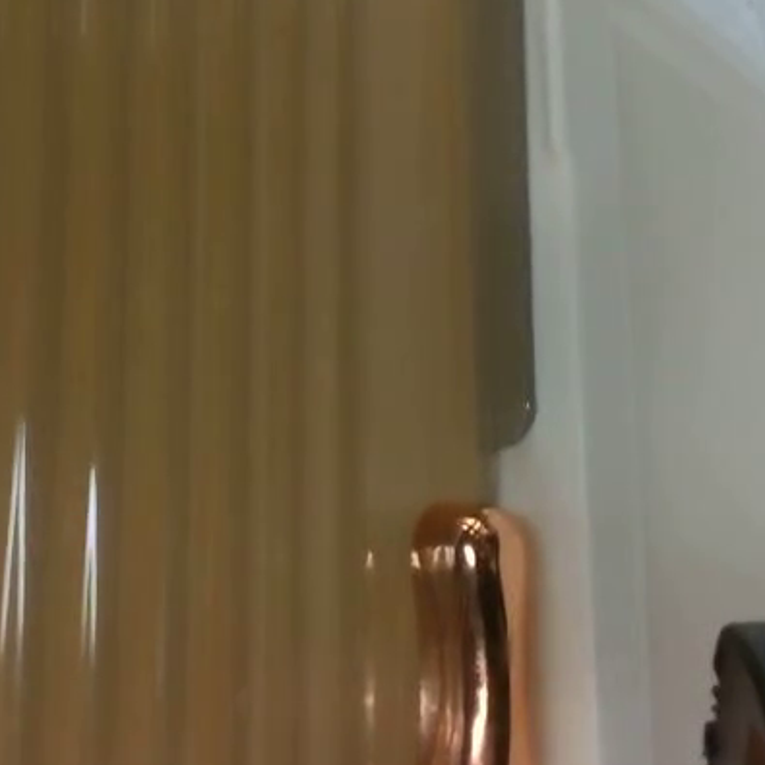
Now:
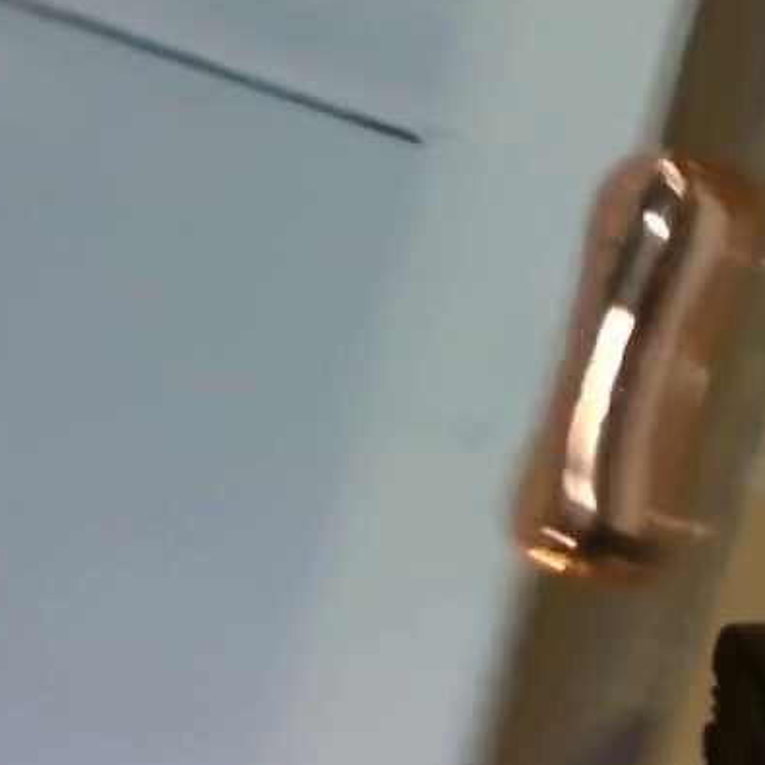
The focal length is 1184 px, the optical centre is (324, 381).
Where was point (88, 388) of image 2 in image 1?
out of view
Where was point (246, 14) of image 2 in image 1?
out of view
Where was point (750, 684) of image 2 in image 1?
on the gripper
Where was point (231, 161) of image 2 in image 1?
out of view
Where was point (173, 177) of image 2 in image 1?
out of view
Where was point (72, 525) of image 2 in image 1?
out of view
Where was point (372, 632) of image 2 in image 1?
out of view
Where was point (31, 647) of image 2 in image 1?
out of view
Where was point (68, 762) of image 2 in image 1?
out of view
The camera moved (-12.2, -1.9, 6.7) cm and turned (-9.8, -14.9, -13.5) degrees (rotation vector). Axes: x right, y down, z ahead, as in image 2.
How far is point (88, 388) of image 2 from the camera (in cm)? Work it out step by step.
Match in image 1: out of view, so can't triangulate
Depth by eye ≈ 40.1 cm
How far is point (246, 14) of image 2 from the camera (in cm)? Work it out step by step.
Match in image 1: out of view, so can't triangulate
Depth by eye ≈ 36.1 cm
